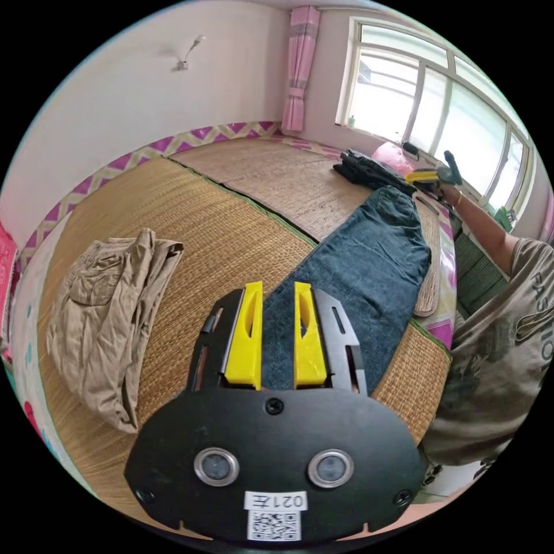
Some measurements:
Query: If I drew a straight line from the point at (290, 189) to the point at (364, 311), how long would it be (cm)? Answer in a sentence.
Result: The point at (364, 311) lies at a distance from the point at (290, 189) of about 58.7 centimeters.
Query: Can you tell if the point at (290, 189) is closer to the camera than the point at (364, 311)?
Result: No.
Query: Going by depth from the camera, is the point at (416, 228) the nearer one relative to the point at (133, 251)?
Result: No.
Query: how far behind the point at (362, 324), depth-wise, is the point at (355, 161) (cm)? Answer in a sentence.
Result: Depth-wise, the point at (355, 161) exceeds the point at (362, 324) by 44.4 centimeters.
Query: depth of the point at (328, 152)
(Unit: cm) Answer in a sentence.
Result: The depth of the point at (328, 152) is 132.5 centimeters.
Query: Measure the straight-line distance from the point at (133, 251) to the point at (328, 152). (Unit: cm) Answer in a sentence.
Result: A straight line from the point at (133, 251) to the point at (328, 152) would be 184.3 centimeters long.
